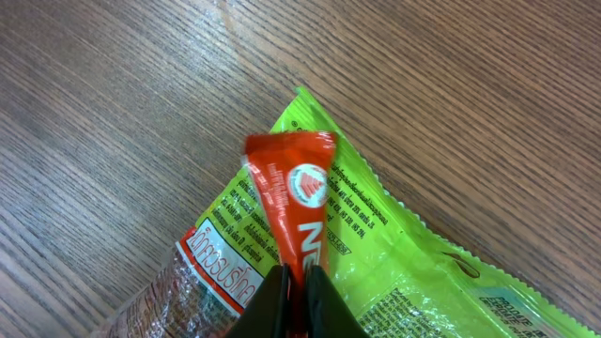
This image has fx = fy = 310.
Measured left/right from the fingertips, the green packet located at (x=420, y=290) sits 4 cm right.
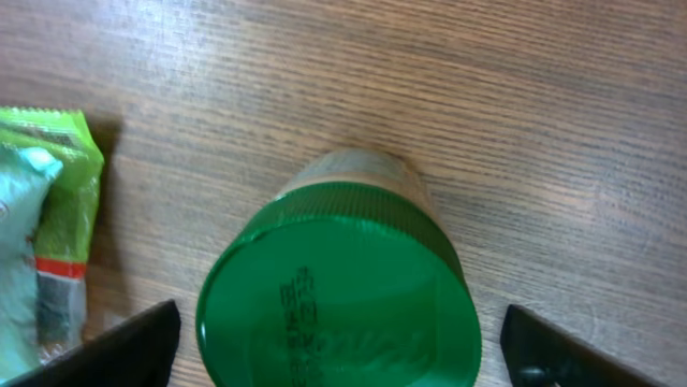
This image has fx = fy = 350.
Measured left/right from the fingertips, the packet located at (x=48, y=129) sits 13 cm left.
